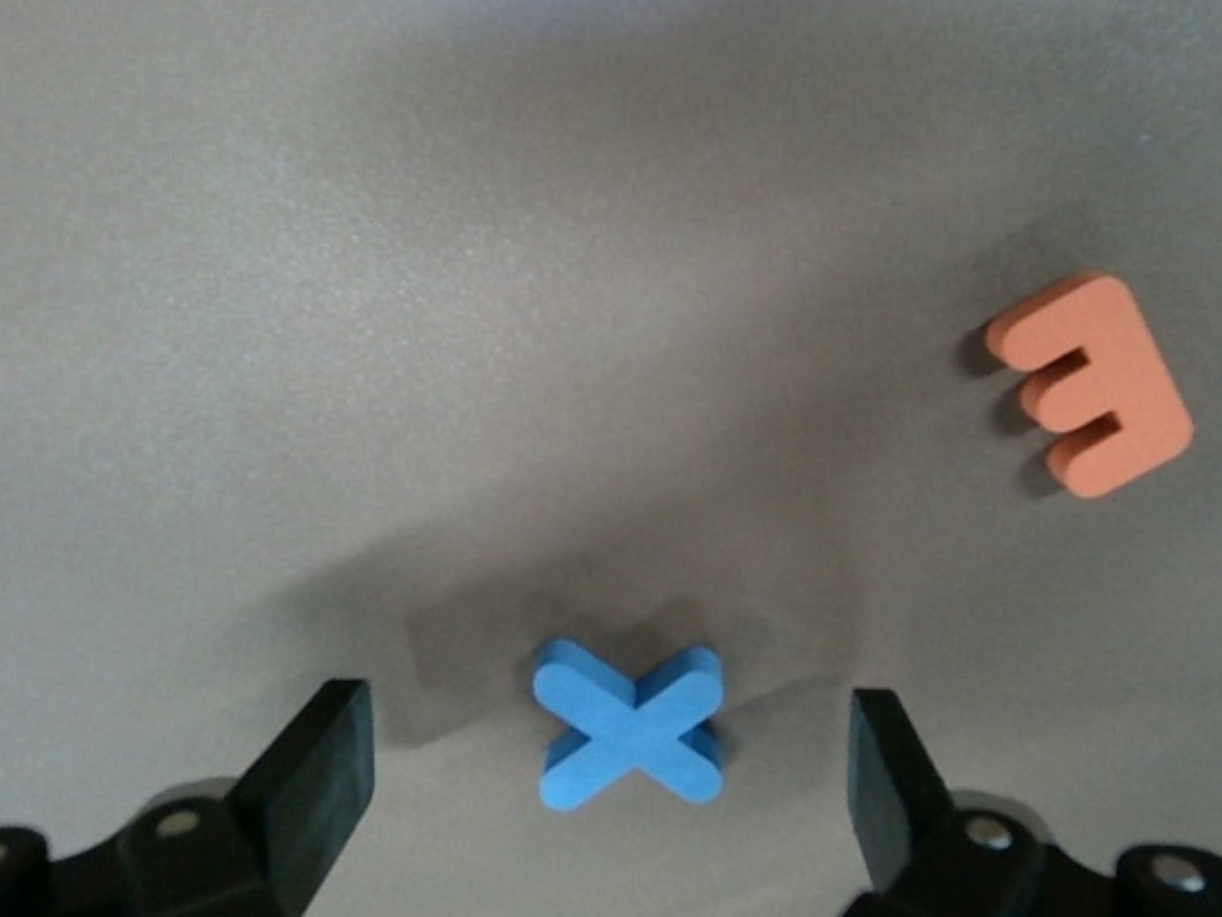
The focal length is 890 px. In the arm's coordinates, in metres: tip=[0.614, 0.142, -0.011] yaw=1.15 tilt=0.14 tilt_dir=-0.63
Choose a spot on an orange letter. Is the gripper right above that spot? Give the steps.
Orange letter: at (1101, 389)
Going straight down, the gripper lands at: (610, 737)
Gap right in the image ≈ 0.078 m
Gap up in the image ≈ 0.068 m
Image right, in the arm's axes = (cos(yaw), sin(yaw)) = (cos(1.15), sin(1.15)) = (0.408, 0.913)
Image up, in the arm's axes = (-sin(yaw), cos(yaw)) = (-0.913, 0.408)
Move = gap right × image right + gap up × image up = 0.078 × (0.408, 0.913) + 0.068 × (-0.913, 0.408) = (-0.030, 0.099) m
Goal = tip + move = (0.614, 0.142) + (-0.030, 0.099) = (0.584, 0.241) m
Length of the move = √((-0.030)² + 0.099²) = 0.103 m
Lined up (within 0.02 m)? 0.103 ≥ 0.02, so no
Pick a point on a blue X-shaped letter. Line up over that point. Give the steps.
Blue X-shaped letter: at (646, 725)
Going straight down, the gripper lands at: (610, 737)
Gap right in the image ≈ 0.009 m
Gap up in the image ≈ 0.010 m
Image right, in the arm's axes = (cos(yaw), sin(yaw)) = (cos(1.15), sin(1.15)) = (0.408, 0.913)
Image up, in the arm's axes = (-sin(yaw), cos(yaw)) = (-0.913, 0.408)
Move = gap right × image right + gap up × image up = 0.009 × (0.408, 0.913) + 0.010 × (-0.913, 0.408) = (-0.005, 0.012) m
Goal = tip + move = (0.614, 0.142) + (-0.005, 0.012) = (0.609, 0.154) m
Length of the move = √((-0.005)² + 0.012²) = 0.013 m
Lined up before the move (within 0.02 m)? 0.013 < 0.02, so yes
